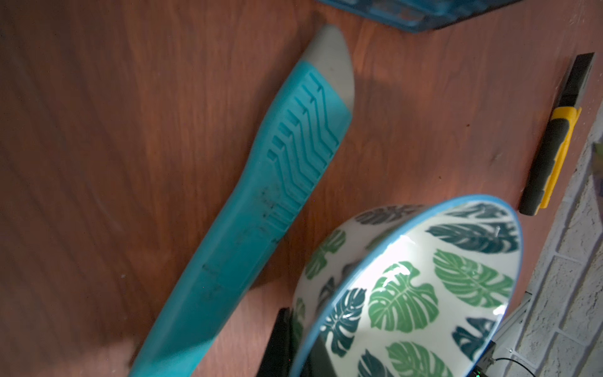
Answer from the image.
Move the end effector until it points at the teal utility knife @ <306, 121> — how far in each direction, sideways and vertical? Reply in plain English.
Lining up the fingers on the teal utility knife @ <306, 121> means moving them 0.3 centimetres to the right and 7.5 centimetres up.
Compute the lateral displacement of the leaf-printed bowl @ <405, 289> from the center of the fingertips. Reply in plain English.
The horizontal offset in the image from the tool tip to the leaf-printed bowl @ <405, 289> is 7.0 centimetres to the right.
Quick check: fingertips to the leaf-printed bowl @ <405, 289>, along the approach axis, how far? Reply in plain English.
Ignoring sideways offset, the leaf-printed bowl @ <405, 289> is ahead of the fingertips along the tool axis by 3.4 centimetres.
